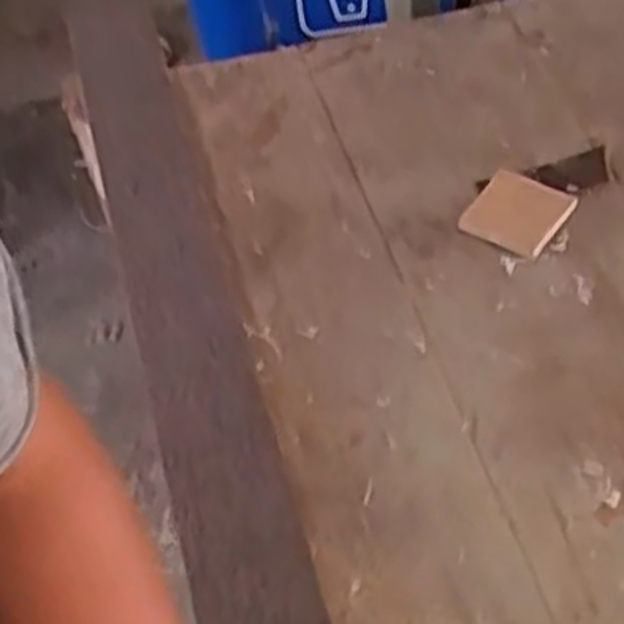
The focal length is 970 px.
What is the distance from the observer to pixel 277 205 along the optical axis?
2.694 ft

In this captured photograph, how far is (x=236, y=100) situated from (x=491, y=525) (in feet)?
1.56

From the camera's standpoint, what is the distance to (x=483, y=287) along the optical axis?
73.5 centimetres

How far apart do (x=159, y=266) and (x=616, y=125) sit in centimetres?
38.9

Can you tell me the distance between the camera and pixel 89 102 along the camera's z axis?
0.91 metres

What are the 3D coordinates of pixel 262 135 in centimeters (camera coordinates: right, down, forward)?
(-3.9, -14.6, 86.4)

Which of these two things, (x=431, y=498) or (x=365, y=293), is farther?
(x=365, y=293)

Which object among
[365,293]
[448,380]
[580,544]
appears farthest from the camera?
[365,293]

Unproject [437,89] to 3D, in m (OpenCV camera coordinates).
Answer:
(0.118, -0.201, 0.925)

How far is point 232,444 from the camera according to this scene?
0.65m

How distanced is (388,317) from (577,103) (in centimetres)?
31.1

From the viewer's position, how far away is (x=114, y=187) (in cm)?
83.6

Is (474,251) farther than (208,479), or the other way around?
(474,251)

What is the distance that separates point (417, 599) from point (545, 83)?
0.54m

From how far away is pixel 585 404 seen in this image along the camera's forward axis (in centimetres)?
65.3

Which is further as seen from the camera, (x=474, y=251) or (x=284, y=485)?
(x=474, y=251)

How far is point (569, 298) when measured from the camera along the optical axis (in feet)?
2.37

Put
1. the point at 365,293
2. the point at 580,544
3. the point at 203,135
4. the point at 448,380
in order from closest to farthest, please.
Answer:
the point at 580,544 → the point at 448,380 → the point at 365,293 → the point at 203,135

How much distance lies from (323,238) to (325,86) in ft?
0.62

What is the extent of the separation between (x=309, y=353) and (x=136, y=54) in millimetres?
403

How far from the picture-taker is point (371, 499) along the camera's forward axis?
0.61 m

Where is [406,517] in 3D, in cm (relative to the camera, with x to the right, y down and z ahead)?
(6.0, 13.0, 60.6)

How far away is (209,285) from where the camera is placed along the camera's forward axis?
74.8 centimetres
